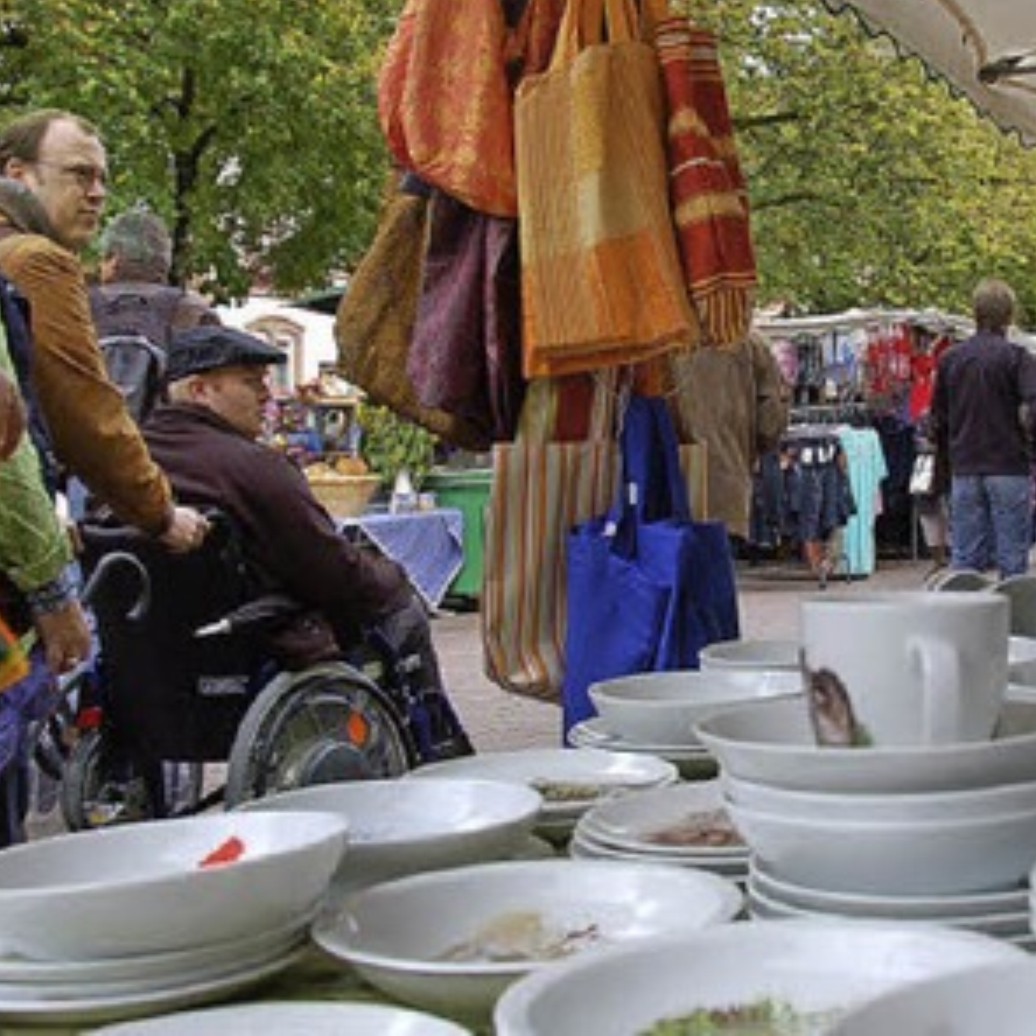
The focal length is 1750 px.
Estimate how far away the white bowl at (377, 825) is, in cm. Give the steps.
Edges: (242, 808), (540, 798)
Actual span: about 25.2 cm
Apparent span = sqrt((540 - 242)^2 + (808 - 798)^2) = 298 px
Depth = focal length * actual span / apparent span = 1750 * 25.2 / 298 = 148.0 cm
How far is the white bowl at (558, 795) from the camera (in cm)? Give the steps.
Edges: (414, 774), (678, 774)
Actual span: about 25.5 cm
Apparent span = 678 - 414 = 264 px
Depth = focal length * actual span / apparent span = 1750 * 25.5 / 264 = 169.0 cm
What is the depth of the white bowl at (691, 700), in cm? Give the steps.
Edges: (591, 702), (798, 690)
Actual span: about 22.1 cm
Apparent span = sqrt((798 - 591)^2 + (702 - 690)^2) = 207 px
Depth = focal length * actual span / apparent span = 1750 * 22.1 / 207 = 186.8 cm
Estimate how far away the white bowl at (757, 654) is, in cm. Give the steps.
Edges: (700, 654), (801, 654)
Actual span: about 12.0 cm
Apparent span = 801 - 700 = 101 px
Depth = focal length * actual span / apparent span = 1750 * 12.0 / 101 = 207.9 cm
